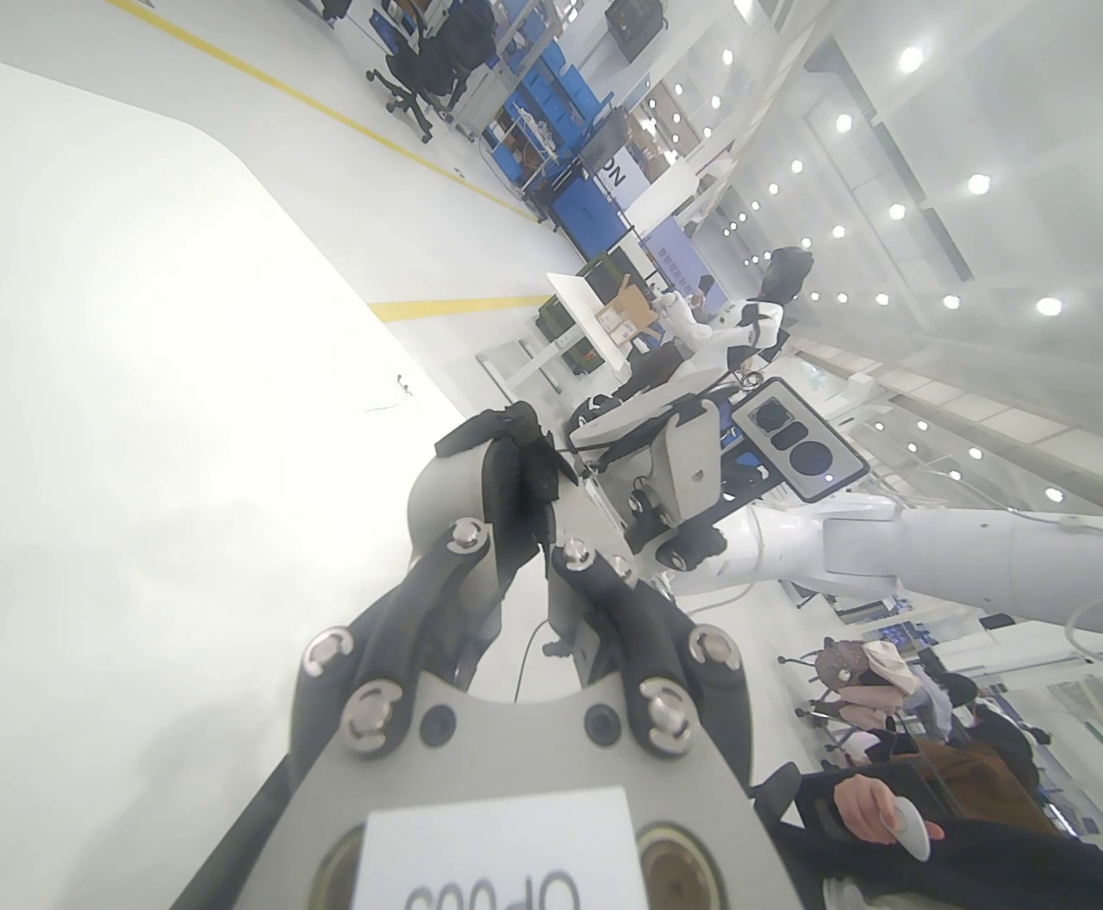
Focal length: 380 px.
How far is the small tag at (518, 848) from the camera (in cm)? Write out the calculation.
Actual size ~ 3.4 cm
Edges: (363, 848), (636, 848)
Apparent size = 636 - 363 = 273 px
Distance from the camera = focal length * actual size / apparent size = 380 * 3.4 / 273 = 4.7 cm
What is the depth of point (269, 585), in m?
0.289
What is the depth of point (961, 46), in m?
3.263
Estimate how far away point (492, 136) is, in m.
4.827
